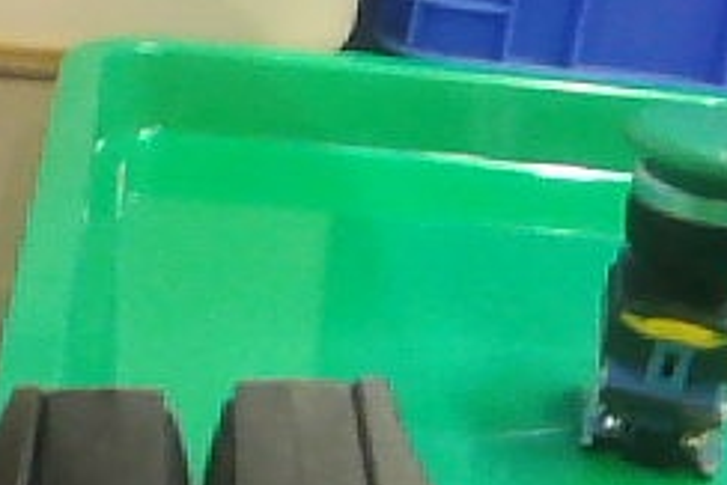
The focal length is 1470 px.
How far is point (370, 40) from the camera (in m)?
0.632
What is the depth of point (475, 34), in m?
0.608
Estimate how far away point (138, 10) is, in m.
0.573
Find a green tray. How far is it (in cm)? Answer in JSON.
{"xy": [320, 355], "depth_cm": 36.2}
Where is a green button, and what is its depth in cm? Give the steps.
Pixel: (689, 296)
Edge pixels: (636, 462), (724, 110)
Span in pixels = √((724 − 636)² + (462 − 110)²) = 363 px
True span ≈ 8.0 cm
Depth = focal length × true span / span in pixels = 1470 × 8.0 / 363 = 32.4 cm
